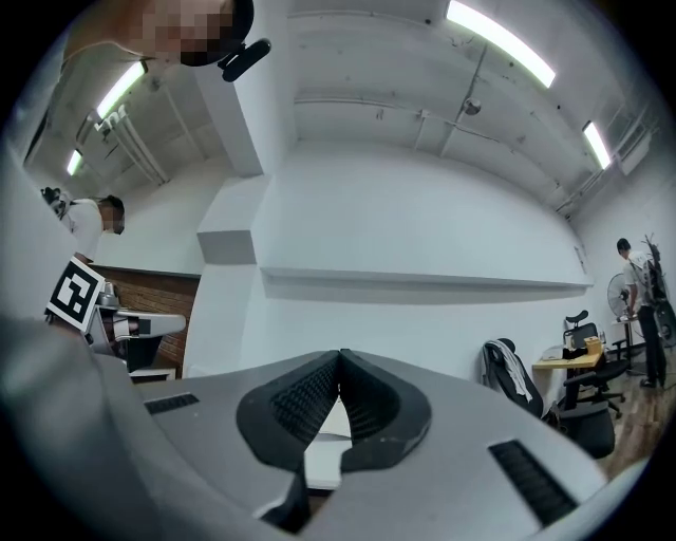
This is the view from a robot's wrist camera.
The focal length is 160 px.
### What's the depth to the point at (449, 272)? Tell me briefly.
Estimated at 88.1 cm.

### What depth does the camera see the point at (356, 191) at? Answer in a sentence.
Its depth is about 114.1 cm.

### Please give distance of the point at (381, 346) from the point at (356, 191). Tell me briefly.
Just about 108.5 cm.

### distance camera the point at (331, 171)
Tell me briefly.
125.1 cm.

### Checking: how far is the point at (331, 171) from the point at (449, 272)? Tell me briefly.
approx 120.7 cm

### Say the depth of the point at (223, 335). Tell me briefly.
69.5 cm.

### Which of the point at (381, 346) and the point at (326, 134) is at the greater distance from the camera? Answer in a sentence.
The point at (326, 134), it's more distant.

